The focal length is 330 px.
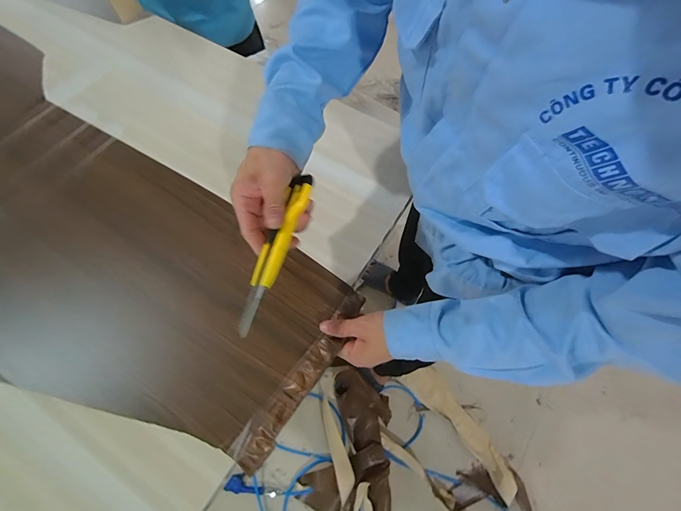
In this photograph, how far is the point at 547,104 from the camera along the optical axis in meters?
0.194

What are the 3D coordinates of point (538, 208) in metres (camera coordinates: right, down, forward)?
(0.136, -0.032, 0.230)

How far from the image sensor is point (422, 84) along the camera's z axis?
0.321m

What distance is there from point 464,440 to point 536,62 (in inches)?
45.93

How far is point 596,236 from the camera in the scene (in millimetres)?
245

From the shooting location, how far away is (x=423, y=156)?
1.219 ft

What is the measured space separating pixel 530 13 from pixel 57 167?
2.208 ft

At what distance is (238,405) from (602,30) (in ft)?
1.479

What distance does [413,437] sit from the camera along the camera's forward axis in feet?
3.560

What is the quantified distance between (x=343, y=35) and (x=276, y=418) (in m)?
0.436

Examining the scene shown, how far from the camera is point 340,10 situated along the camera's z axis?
35.2 centimetres

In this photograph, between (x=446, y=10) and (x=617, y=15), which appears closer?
(x=617, y=15)

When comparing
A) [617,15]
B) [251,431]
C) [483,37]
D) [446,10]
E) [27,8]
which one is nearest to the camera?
[617,15]

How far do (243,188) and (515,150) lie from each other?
0.266m

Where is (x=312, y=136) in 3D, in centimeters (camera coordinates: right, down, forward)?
(-3.2, -13.8, 38.6)

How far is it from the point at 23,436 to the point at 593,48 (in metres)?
1.702

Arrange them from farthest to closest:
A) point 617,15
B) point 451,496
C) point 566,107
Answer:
point 451,496
point 566,107
point 617,15

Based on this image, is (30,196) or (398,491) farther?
(398,491)

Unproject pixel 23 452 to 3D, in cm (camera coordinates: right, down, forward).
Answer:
(-106.6, 66.0, 111.9)

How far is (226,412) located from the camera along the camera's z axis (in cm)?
39.9

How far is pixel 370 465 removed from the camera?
1.005 meters

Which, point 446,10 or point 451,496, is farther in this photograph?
point 451,496

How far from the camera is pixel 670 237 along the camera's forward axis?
0.206 m
